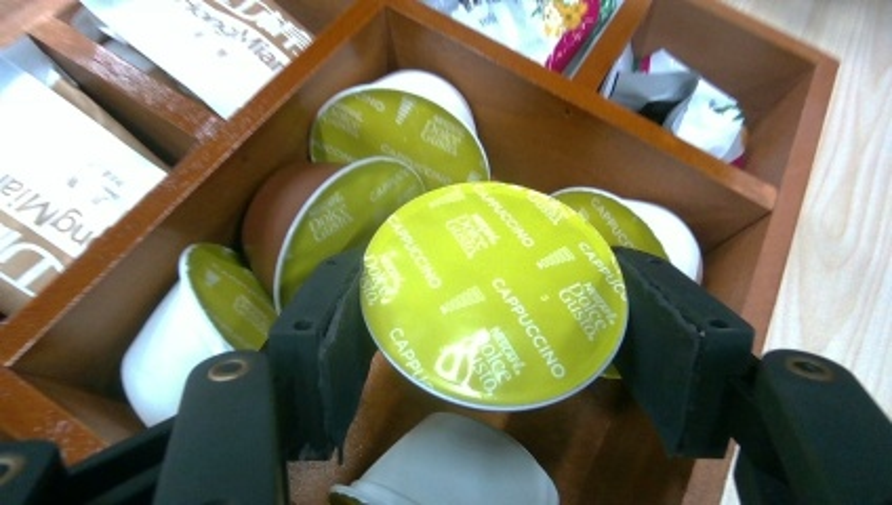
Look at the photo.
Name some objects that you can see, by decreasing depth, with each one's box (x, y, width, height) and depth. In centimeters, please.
wooden compartment box: [0, 0, 837, 503]; 13.6 cm
white paper packet: [82, 0, 229, 118]; 12.6 cm
white paper packet: [0, 57, 166, 259]; 11.2 cm

